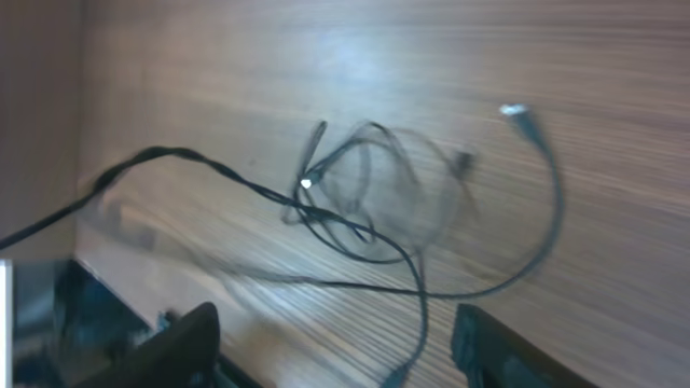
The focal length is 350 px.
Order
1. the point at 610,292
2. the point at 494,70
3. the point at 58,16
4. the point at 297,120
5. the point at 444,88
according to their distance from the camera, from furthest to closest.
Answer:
the point at 58,16, the point at 297,120, the point at 444,88, the point at 494,70, the point at 610,292

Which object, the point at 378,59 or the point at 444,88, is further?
the point at 378,59

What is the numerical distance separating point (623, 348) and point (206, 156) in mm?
498

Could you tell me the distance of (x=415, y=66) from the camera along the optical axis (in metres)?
0.321

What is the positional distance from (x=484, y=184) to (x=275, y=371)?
351 millimetres

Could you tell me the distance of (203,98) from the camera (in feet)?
1.632

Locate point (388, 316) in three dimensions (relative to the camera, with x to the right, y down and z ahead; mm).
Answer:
(47, 124, 352)

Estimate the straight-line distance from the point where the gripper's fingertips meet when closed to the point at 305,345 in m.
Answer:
0.357

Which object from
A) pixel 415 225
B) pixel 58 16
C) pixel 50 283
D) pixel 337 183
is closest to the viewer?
pixel 415 225

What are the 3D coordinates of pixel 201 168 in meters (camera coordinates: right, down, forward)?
(-0.205, -0.036, 0.510)

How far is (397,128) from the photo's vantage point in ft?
1.097

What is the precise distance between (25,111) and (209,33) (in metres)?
0.459

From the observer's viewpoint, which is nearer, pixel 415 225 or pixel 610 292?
pixel 610 292

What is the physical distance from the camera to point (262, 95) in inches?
17.01

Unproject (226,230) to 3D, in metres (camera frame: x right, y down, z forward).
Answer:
(-0.159, 0.051, 0.485)

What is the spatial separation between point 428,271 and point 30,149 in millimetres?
794

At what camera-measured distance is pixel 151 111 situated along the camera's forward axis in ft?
1.891

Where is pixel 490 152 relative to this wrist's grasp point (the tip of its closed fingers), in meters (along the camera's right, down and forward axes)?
(0.124, -0.069, 0.195)

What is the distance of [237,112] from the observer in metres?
0.459

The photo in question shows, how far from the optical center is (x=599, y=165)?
249mm

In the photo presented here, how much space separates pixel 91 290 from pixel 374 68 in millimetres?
2089

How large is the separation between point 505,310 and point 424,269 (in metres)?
0.075

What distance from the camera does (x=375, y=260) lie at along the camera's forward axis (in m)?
0.356

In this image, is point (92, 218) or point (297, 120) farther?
point (92, 218)

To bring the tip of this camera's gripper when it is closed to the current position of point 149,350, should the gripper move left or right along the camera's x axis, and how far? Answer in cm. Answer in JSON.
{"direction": "left", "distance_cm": 3.6}

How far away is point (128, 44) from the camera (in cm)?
60.6

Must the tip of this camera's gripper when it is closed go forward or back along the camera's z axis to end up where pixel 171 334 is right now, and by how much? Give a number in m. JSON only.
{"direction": "back", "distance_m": 0.024}
